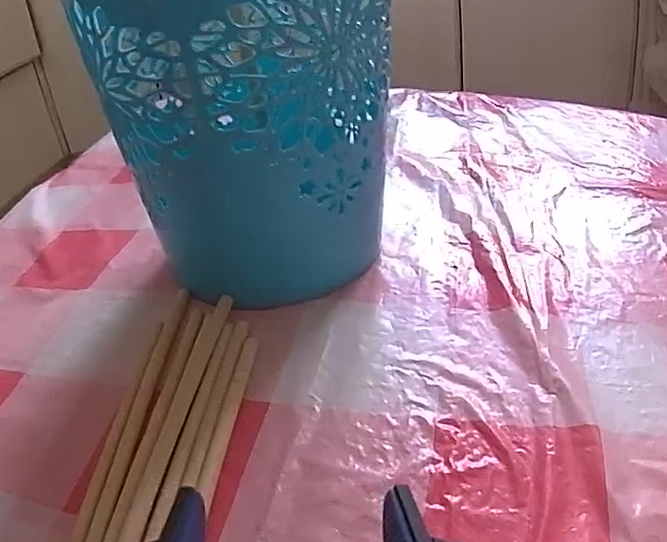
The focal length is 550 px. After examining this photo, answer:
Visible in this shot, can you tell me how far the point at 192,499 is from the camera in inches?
4.22

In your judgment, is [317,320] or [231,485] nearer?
[231,485]

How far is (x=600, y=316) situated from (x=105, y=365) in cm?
20.0

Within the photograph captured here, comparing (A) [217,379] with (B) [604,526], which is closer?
(B) [604,526]

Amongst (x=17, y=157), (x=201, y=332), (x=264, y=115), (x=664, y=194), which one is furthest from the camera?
(x=17, y=157)

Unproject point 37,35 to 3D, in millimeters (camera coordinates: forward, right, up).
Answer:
(1249, -782, 690)

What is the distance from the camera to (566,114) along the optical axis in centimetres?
38.7

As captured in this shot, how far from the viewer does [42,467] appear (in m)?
0.160

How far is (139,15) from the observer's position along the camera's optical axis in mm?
148

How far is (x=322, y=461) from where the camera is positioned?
158mm

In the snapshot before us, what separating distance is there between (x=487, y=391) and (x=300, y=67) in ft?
0.402

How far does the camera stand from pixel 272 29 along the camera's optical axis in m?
0.156

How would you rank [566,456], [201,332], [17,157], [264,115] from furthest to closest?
[17,157]
[201,332]
[264,115]
[566,456]

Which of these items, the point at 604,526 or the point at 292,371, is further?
the point at 292,371

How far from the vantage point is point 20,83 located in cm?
125.3

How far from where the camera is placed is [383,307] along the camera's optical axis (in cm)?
21.8

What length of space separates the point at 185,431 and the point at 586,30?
1.109 metres

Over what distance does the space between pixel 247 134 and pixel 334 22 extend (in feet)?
0.155

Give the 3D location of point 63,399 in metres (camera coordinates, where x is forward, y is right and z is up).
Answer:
(0.187, -0.104, -0.047)

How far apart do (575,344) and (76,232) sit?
268mm

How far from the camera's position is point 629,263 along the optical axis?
0.760 feet

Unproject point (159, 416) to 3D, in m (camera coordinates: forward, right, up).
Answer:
(0.176, -0.060, -0.049)

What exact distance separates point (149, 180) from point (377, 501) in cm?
14.0
